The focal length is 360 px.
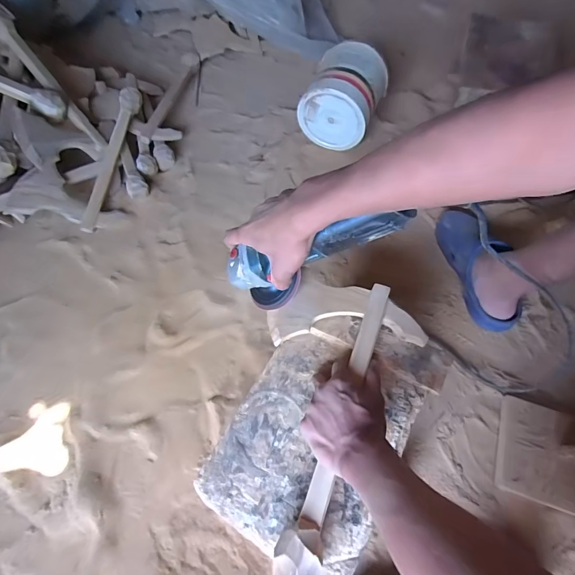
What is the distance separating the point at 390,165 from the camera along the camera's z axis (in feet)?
0.98

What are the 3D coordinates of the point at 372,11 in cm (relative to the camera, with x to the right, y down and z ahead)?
(30.0, -97.7, 128.2)

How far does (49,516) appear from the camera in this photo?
57.2cm

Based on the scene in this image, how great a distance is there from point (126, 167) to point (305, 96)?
0.47 m

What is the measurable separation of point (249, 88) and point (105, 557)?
44.79 inches

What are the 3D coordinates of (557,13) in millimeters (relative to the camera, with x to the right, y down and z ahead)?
(1001, -1016, 1346)

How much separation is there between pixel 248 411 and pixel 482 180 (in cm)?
38.8

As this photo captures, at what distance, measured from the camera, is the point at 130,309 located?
2.415ft

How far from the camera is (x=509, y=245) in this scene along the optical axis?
658 millimetres

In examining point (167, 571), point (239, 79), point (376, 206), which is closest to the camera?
point (376, 206)

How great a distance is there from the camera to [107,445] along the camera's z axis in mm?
619

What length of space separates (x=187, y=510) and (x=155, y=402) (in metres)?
0.19

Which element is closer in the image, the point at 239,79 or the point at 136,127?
the point at 136,127

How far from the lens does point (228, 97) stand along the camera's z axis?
1.06m

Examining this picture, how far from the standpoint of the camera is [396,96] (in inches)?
41.33

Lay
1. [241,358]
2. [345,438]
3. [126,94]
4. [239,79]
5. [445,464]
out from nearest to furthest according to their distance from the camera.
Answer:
[345,438] < [445,464] < [241,358] < [126,94] < [239,79]

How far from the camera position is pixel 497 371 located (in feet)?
2.17

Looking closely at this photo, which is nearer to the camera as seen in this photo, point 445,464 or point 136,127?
point 445,464

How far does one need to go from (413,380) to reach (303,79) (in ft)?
3.15

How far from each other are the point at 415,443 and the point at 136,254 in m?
0.68

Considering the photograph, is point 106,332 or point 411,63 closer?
point 106,332

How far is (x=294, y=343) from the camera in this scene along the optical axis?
0.54 metres

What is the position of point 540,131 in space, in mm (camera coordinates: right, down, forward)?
(163, -101, 234)
